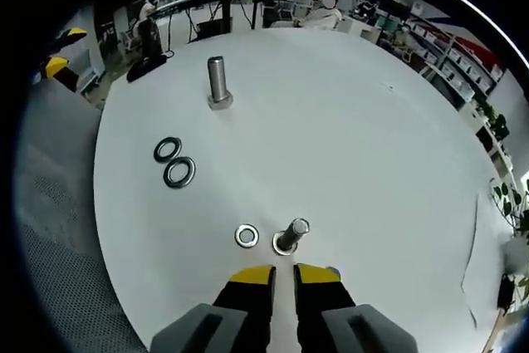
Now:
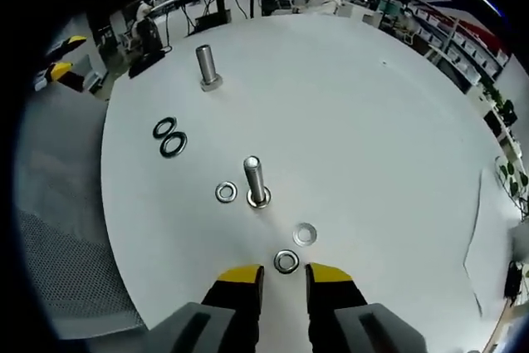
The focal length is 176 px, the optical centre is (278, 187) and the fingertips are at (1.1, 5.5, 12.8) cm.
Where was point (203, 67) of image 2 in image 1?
[213, 82]
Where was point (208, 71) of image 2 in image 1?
[218, 87]
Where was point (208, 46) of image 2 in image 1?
[221, 58]
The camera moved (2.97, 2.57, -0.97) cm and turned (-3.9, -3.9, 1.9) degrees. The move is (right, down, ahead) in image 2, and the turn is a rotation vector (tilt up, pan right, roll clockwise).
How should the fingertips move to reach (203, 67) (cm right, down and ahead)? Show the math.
Match in image 1: (213, 82)
Lens distortion: too large to triangulate
Depth by eye ≈ 17.5 cm
Right of the camera ≈ -9.9 cm
Down from the camera ≈ -15.8 cm
Offset = (right, down, depth) - fingertips = (-9.9, -15.8, 17.5) - (1.1, 5.5, 12.8) = (-11.0, -21.3, 4.7) cm
Is that point where the fingertips would close? no
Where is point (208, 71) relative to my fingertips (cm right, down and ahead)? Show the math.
Match in image 1: (218, 87)
Lens distortion: too large to triangulate
Depth by eye ≈ 18.1 cm
Right of the camera ≈ -9.3 cm
Down from the camera ≈ -15.5 cm
Offset = (right, down, depth) - fingertips = (-9.3, -15.5, 18.1) - (1.1, 5.5, 12.8) = (-10.4, -21.0, 5.3) cm
Is that point where the fingertips would close? no
